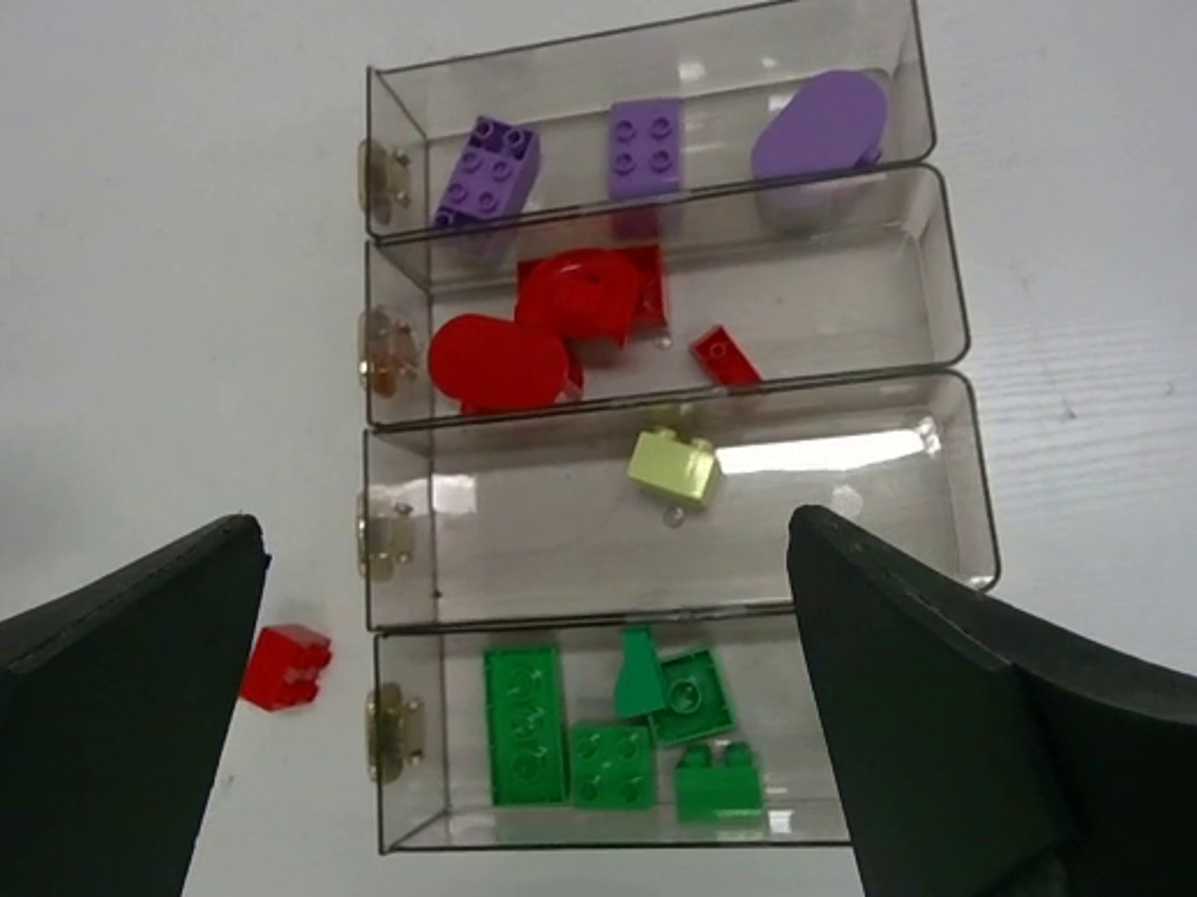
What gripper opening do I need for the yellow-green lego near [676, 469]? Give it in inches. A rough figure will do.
1 inch
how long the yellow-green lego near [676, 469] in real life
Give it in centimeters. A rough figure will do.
3 centimeters
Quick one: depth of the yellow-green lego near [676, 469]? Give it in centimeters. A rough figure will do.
36 centimeters
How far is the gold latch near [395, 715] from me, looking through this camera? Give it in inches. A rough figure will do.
14 inches
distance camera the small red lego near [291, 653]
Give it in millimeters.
385 millimeters
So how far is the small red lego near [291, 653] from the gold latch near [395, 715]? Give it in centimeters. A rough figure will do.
6 centimeters
